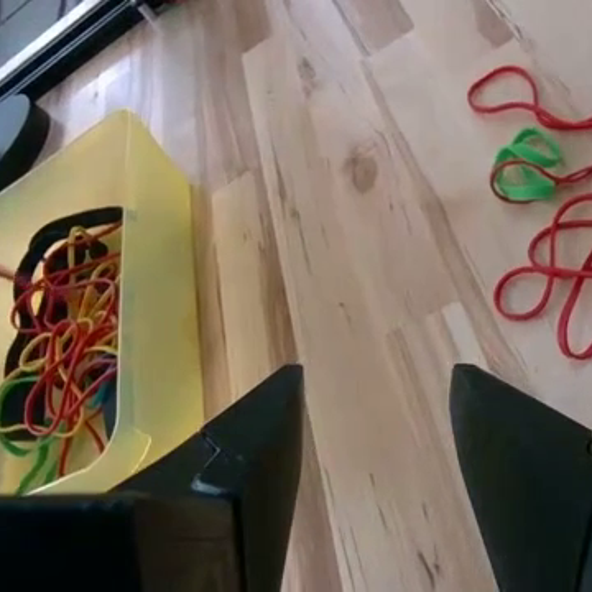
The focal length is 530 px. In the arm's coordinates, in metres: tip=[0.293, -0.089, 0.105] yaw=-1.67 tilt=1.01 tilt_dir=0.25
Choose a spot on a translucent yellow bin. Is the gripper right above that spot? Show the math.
Translucent yellow bin: pixel (111, 170)
Going straight down, the gripper lands at: (516, 500)
Gap right in the picture ~ -0.236 m
Gap up in the picture ~ 0.246 m
Picture right, in the arm's axes = (cos(yaw), sin(yaw)) = (cos(-1.67), sin(-1.67)) = (-0.099, -0.995)
Picture up, in the arm's axes = (-sin(yaw), cos(yaw)) = (0.995, -0.099)
Move = gap right * picture right + gap up * picture up = -0.236 * (-0.099, -0.995) + 0.246 * (0.995, -0.099) = (0.268, 0.210) m
Goal = tip + move = (0.293, -0.089) + (0.268, 0.210) = (0.561, 0.121) m
Length of the move = sqrt(0.268**2 + 0.210**2) = 0.340 m
Lined up (within 0.02 m)? 0.340 >= 0.02, so no
